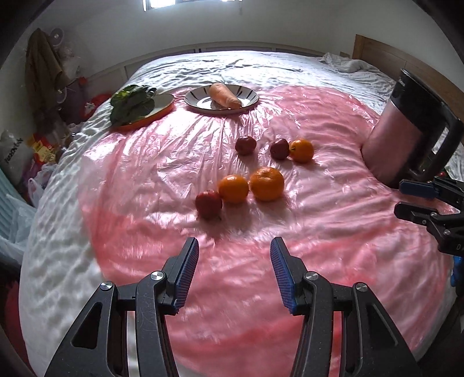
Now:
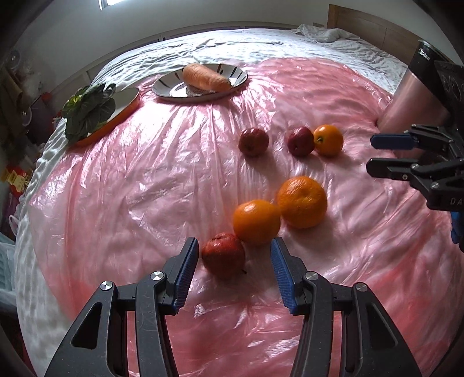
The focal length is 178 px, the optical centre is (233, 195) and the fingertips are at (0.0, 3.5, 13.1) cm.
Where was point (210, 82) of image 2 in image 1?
[227, 101]
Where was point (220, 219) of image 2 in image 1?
[213, 186]
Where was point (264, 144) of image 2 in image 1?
[251, 147]
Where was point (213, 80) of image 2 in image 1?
[229, 99]
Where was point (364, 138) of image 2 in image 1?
[339, 153]
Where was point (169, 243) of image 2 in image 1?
[178, 191]
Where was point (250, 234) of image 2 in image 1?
[227, 194]
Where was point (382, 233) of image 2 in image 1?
[329, 216]
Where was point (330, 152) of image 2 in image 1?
[301, 159]
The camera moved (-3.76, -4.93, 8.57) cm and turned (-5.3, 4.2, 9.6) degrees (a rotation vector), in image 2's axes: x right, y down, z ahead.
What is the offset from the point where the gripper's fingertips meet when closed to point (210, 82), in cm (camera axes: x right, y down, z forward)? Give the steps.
Match in image 1: (227, 101)
Lens distortion: noticeable, but triangulation still works here
Without the rotation = (227, 101) rotated by (5.3, -4.2, -9.6) degrees = (195, 82)
Parallax in x = 195 - 210 = -15 px
Pixels from centre = 195 - 233 = -38 px
Depth = (focal length * move right - pixels from centre * move ahead) / parallax = (178 * (-3.76) - (-38) * 8.57) / (-15) = (-669.28 - (-325.66)) / (-15) = -343.62 / (-15) = 22.9 cm
Right of the camera: about -3.3 cm
Down from the camera: about -17.2 cm
From the fingertips = (right, down, depth) - fingertips = (-3.3, -17.2, 22.9) - (0.0, 3.5, 13.1) = (-3.3, -20.7, 9.8) cm
Is that point where the fingertips would close? no
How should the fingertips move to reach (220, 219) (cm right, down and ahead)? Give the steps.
Match in image 1: (213, 186)
Lens distortion: small
Without the rotation = (213, 186) rotated by (5.3, -4.2, -9.6) degrees = (197, 174)
Parallax in y = 174 - 219 = -45 px
Pixels from centre = 174 - 195 = -21 px
Depth = (focal length * move down - pixels from centre * move ahead) / parallax = (178 * (-4.93) - (-21) * 8.57) / (-45) = (-877.54 - (-179.97)) / (-45) = -697.57 / (-45) = 15.5 cm
Right of the camera = (x - centre x) * depth / focal length = (220 - 233) * 15.5 / 178 = -1.1 cm
Down from the camera = (y - centre y) * depth / focal length = (219 - 195) * 15.5 / 178 = 2.1 cm
From the fingertips = (right, down, depth) - fingertips = (-1.1, 2.1, 15.5) - (0.0, 3.5, 13.1) = (-1.1, -1.4, 2.4) cm
Is that point where the fingertips would close? no
